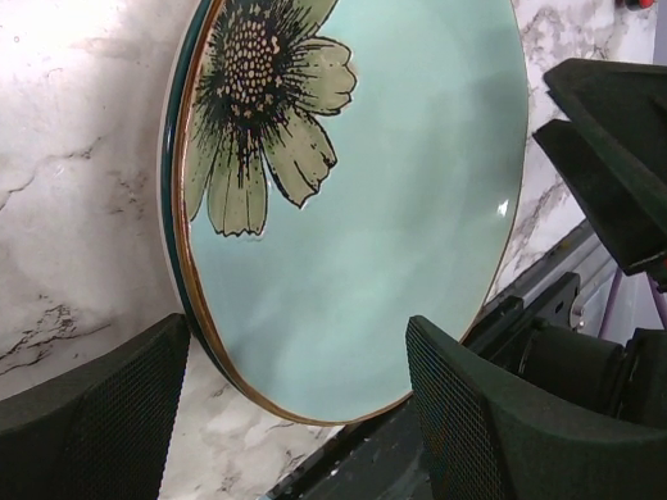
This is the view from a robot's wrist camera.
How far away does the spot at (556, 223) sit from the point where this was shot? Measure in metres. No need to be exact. 0.40 m.
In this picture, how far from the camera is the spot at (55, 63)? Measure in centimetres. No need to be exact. 13 cm.
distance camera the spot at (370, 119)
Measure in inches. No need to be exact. 8 in.
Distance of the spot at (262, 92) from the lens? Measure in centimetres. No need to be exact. 16 cm.
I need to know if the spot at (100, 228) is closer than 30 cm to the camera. Yes.
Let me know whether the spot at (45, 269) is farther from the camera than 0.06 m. Yes.
